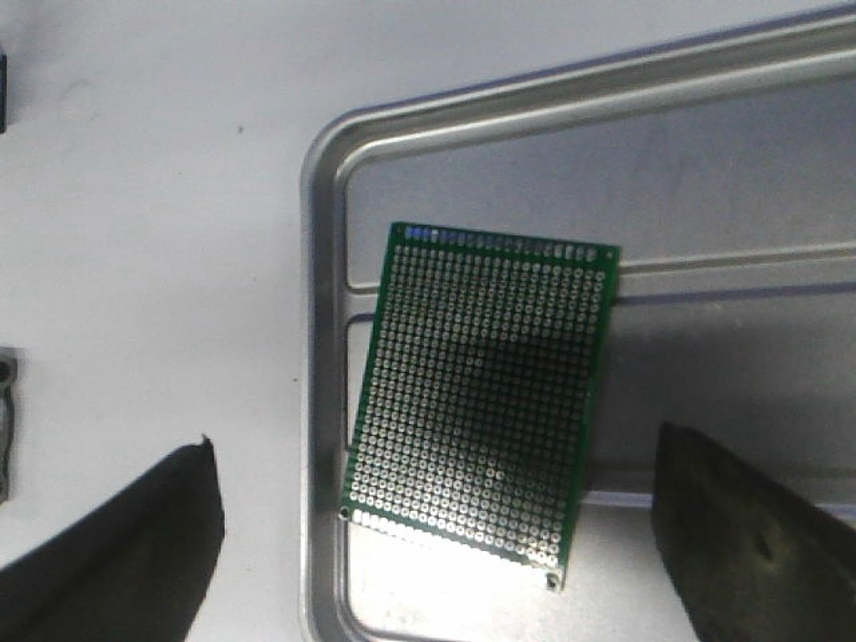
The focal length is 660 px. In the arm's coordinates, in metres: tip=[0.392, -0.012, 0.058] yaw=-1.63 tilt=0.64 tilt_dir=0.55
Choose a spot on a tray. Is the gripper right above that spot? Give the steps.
Tray: at (321, 335)
Where the gripper would land: (514, 464)
Error right in the image ≈ -0.053 m
Error up in the image ≈ 0.034 m
Image right, in the arm's axes = (cos(yaw), sin(yaw)) = (cos(-1.63), sin(-1.63)) = (-0.059, -0.998)
Image up, in the arm's axes = (-sin(yaw), cos(yaw)) = (0.998, -0.059)
Move = error right * image right + error up * image up = -0.053 * (-0.059, -0.998) + 0.034 * (0.998, -0.059) = (0.037, 0.051) m
Goal = tip + move = (0.392, -0.012) + (0.037, 0.051) = (0.429, 0.039) m
Distance to move = sqrt(0.037^2 + 0.051^2) = 0.063 m
Lined up (within 0.02 m)? 0.063 >= 0.02, so no
